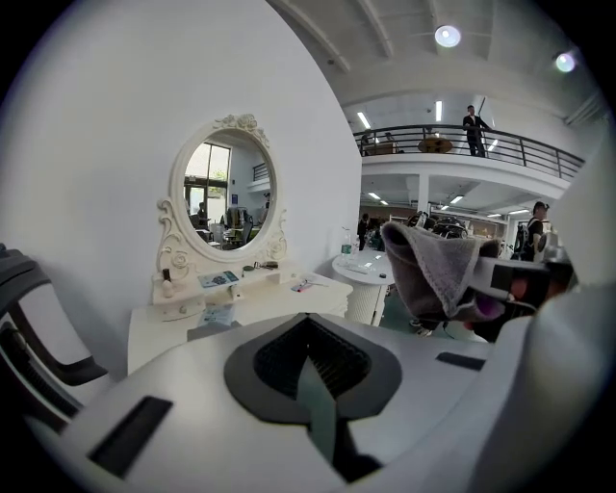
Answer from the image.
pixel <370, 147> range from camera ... 328cm.
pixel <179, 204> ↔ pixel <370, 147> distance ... 433cm.
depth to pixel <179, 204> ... 42cm.
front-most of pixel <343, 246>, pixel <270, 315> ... Pixel <270, 315>.
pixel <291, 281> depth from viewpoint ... 79cm.
